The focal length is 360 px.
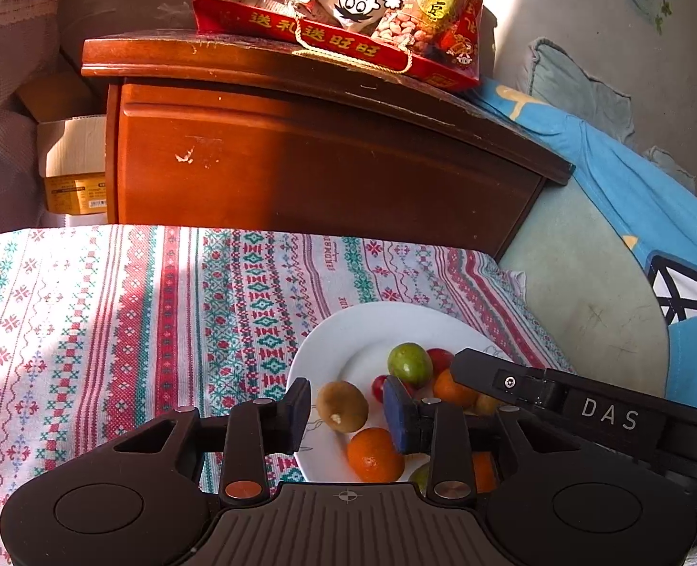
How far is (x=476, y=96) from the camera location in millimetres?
505

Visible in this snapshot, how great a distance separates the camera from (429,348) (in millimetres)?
273

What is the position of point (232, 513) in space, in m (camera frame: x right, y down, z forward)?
(-0.021, 0.040, 0.051)

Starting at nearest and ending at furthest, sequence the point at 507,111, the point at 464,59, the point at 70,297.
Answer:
1. the point at 70,297
2. the point at 464,59
3. the point at 507,111

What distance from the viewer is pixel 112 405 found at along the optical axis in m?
0.159

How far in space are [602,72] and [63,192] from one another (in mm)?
1137

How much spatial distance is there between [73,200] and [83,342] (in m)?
0.301

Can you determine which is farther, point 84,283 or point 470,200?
point 470,200

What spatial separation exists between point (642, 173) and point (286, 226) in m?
0.368

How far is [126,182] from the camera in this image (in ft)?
0.830

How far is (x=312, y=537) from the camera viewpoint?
46mm

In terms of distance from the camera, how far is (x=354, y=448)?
170mm

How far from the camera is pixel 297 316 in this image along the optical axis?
0.843ft

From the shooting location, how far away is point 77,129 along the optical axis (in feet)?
0.983

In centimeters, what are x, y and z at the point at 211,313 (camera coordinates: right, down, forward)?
(-9.6, 2.0, 23.7)

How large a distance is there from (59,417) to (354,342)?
0.201 meters

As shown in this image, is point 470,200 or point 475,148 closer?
point 475,148
